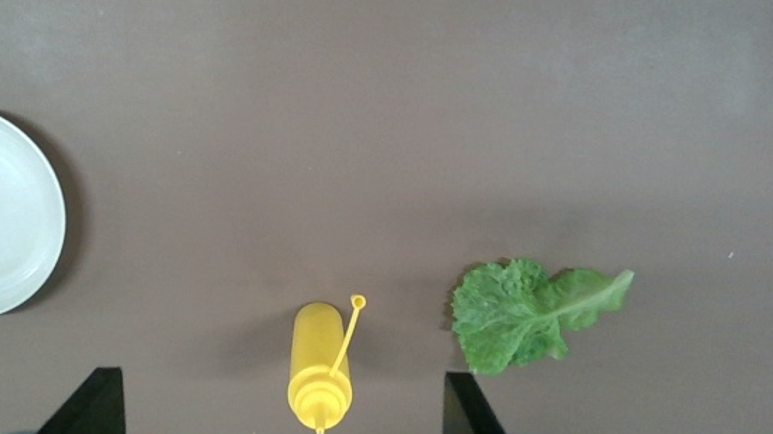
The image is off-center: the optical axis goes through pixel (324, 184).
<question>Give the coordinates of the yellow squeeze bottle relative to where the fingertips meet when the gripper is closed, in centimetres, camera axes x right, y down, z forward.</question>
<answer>0.6, 9.1, 23.0</answer>
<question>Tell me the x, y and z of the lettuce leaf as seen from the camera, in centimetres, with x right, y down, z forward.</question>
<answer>18.0, 12.1, 52.6</answer>
